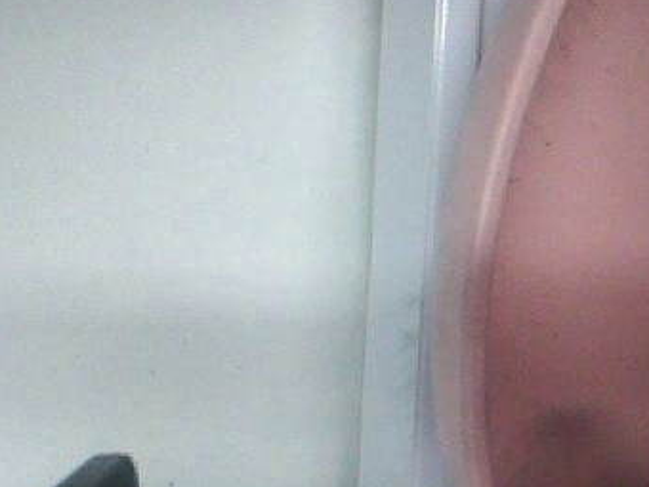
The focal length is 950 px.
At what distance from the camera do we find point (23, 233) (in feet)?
0.62

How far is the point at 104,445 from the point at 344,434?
51mm

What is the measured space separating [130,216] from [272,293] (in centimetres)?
3.3

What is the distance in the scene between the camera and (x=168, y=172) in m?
0.19

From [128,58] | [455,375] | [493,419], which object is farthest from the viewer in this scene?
[128,58]

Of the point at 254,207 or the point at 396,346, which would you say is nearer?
the point at 396,346

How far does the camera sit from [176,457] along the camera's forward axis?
200 millimetres

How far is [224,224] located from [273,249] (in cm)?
1.2

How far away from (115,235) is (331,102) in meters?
0.05

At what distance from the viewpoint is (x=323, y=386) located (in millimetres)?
208

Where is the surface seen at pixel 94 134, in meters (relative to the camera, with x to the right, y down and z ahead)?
(-0.044, -0.021, 0.190)

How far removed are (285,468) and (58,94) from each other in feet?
0.29

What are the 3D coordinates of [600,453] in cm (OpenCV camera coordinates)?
(4.8, 3.7, 16.3)

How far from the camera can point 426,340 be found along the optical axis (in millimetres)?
159

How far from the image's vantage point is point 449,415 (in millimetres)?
133

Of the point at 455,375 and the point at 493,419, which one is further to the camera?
the point at 493,419

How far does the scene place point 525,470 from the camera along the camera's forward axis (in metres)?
0.16

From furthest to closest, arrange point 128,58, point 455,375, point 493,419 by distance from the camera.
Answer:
point 128,58 > point 493,419 > point 455,375

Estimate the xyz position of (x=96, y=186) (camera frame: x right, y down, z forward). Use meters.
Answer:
(-0.044, -0.011, 0.191)

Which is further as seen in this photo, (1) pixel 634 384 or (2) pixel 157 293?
(2) pixel 157 293

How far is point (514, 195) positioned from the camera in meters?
0.15

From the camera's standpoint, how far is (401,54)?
170 mm

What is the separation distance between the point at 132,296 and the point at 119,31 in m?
0.05
